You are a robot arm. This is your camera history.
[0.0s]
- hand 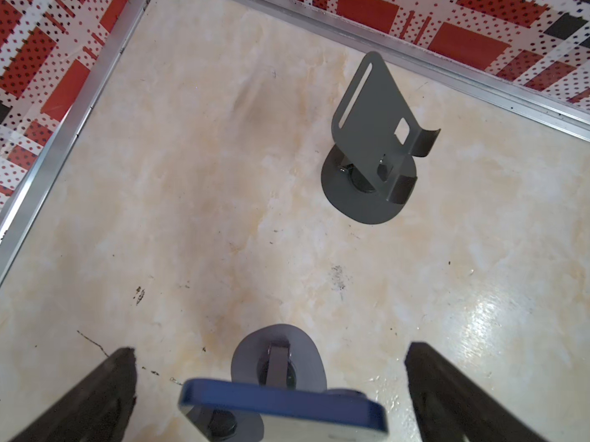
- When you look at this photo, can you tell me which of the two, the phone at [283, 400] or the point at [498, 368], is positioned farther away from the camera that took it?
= point at [498, 368]
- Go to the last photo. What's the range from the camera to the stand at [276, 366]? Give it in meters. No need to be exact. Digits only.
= 0.23
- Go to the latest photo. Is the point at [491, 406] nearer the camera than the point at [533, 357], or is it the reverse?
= point at [491, 406]
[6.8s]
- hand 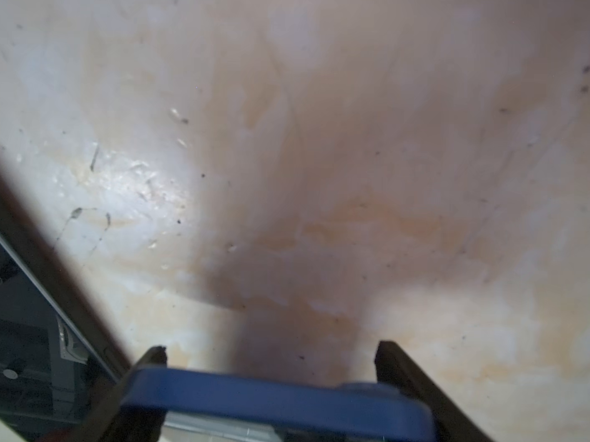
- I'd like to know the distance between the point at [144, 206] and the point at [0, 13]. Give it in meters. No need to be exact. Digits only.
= 0.06
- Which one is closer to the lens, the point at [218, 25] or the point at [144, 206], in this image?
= point at [218, 25]
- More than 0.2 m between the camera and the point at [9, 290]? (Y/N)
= N
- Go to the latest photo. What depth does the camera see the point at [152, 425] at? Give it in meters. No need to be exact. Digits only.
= 0.08
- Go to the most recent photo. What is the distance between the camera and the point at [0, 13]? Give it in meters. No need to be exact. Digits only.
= 0.07
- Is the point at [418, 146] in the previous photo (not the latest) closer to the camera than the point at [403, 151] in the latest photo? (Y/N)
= N
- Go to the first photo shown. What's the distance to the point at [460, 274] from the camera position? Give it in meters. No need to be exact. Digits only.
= 0.26
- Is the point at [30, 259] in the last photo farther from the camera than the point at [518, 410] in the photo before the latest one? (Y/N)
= N
